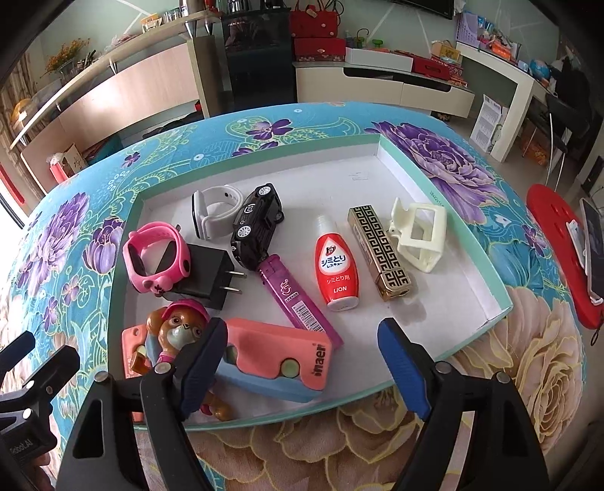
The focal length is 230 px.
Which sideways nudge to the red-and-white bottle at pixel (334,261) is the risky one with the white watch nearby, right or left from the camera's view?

left

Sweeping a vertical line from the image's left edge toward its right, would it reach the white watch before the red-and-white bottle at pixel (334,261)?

yes

